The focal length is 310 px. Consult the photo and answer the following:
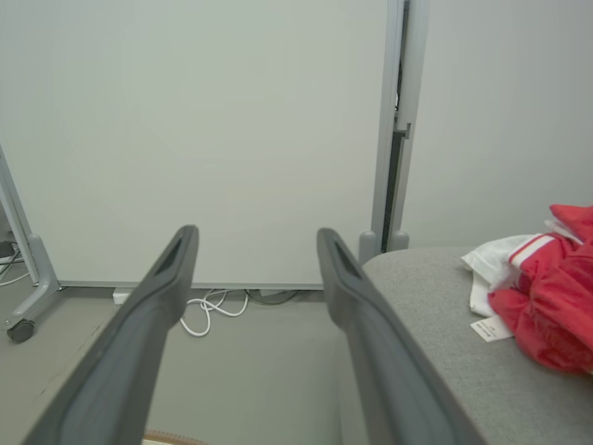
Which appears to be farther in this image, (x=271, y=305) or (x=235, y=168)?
(x=271, y=305)

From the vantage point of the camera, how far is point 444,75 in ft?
2.098

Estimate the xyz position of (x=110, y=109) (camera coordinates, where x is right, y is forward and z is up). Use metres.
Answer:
(-0.437, 0.661, 0.268)

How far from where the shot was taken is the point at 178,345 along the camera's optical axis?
2.461 feet

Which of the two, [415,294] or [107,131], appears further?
[107,131]

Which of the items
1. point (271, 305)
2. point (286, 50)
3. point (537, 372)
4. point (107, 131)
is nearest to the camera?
point (537, 372)

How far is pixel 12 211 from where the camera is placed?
867mm

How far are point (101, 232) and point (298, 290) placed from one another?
607mm

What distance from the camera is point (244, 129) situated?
68.4cm

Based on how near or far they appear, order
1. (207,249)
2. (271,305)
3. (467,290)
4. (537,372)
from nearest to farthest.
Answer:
(537,372)
(467,290)
(207,249)
(271,305)

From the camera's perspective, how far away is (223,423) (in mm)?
578

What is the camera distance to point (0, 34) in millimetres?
587

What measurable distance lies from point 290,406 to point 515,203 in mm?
684

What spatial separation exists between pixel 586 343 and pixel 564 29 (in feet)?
2.196

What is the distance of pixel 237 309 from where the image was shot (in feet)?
2.878

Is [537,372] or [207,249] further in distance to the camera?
[207,249]

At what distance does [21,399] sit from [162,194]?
1.849ft

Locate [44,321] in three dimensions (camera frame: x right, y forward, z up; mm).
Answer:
(-756, 813, -298)

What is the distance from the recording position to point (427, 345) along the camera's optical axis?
0.316 m

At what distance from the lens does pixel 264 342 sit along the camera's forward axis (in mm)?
772

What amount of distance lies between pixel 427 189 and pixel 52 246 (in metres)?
1.051

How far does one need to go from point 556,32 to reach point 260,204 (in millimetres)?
687

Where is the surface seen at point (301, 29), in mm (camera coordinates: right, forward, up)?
(9, 604, 387)
